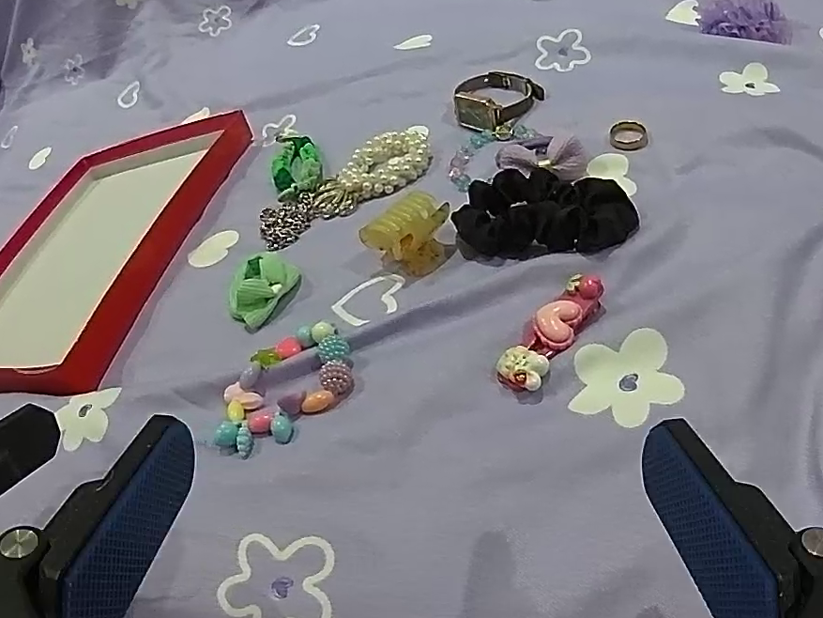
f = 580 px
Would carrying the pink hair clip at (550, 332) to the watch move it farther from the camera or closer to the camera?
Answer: Farther.
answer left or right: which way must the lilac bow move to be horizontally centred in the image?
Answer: Left.
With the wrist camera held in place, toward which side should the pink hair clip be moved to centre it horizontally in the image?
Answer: Left.
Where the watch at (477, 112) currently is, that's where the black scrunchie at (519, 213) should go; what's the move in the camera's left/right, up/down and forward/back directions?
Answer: Left: 0.8 centimeters, up: 7.6 centimeters and forward: 10.4 centimeters.
